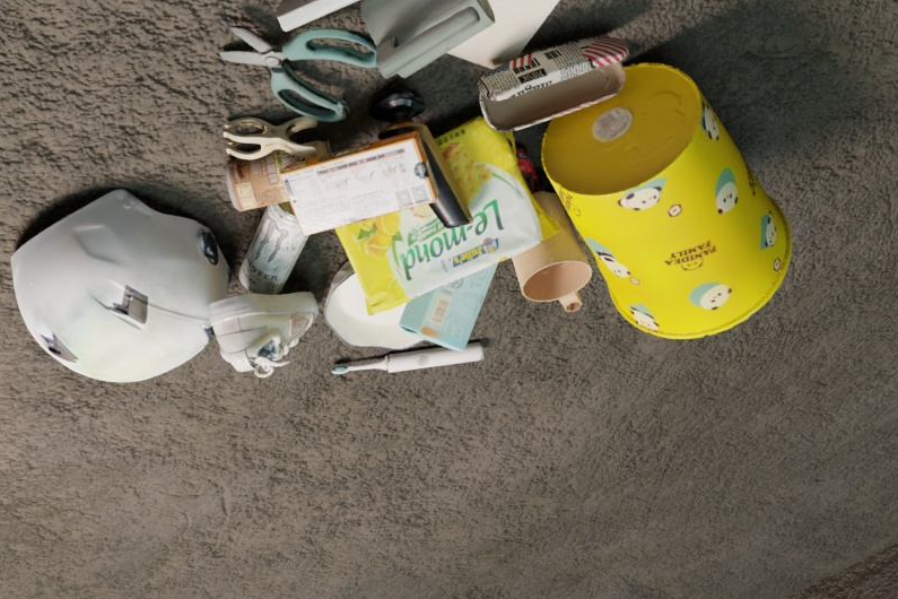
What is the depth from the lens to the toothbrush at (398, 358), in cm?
149.2
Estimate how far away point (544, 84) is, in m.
1.049
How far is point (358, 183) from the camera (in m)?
1.075
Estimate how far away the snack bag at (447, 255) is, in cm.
117.8
